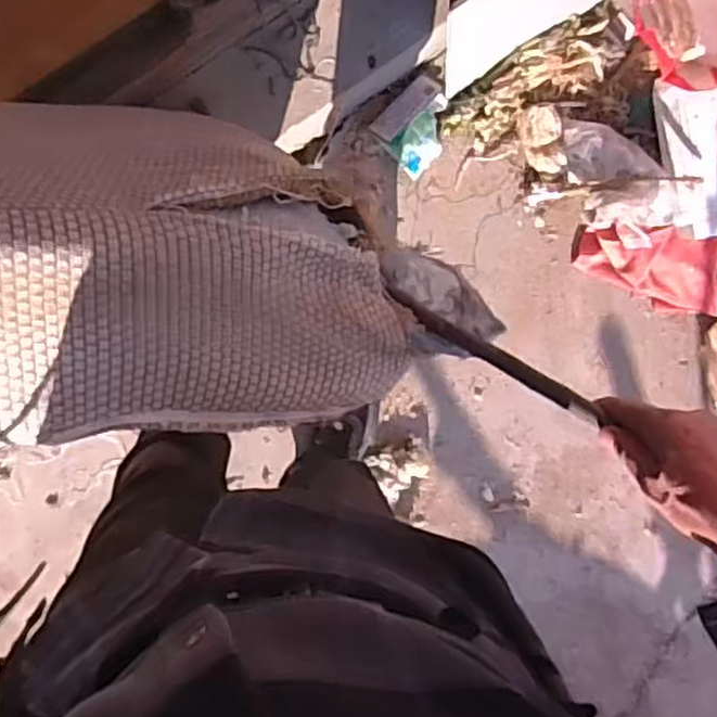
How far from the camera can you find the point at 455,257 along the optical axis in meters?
1.31

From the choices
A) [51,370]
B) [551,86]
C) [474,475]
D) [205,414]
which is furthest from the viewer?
[474,475]

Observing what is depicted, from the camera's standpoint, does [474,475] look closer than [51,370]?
No

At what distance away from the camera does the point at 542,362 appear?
4.525 ft

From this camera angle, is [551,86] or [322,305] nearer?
[322,305]

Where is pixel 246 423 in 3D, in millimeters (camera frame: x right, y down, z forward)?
(-92, 51, 638)

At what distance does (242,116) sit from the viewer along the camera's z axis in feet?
3.45

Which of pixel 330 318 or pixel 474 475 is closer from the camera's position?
pixel 330 318

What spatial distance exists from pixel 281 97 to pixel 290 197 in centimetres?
50.8

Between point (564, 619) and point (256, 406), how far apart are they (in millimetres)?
1074

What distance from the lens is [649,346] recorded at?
139.3cm

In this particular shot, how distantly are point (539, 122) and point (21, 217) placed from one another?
3.174 feet

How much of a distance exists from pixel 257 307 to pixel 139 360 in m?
0.10

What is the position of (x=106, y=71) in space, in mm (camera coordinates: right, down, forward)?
(-341, -389, 980)

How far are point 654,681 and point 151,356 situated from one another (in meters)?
1.35

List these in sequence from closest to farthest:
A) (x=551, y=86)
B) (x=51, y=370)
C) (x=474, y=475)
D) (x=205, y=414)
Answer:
(x=51, y=370), (x=205, y=414), (x=551, y=86), (x=474, y=475)

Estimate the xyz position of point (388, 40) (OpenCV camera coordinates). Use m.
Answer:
(0.044, -0.466, 1.061)

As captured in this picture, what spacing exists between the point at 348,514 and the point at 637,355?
93.9 centimetres

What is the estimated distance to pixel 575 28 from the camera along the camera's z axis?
1.21m

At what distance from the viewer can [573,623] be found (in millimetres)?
1502

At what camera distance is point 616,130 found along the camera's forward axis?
124.3 centimetres

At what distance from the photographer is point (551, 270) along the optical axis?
1.34m

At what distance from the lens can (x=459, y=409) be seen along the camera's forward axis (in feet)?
4.53
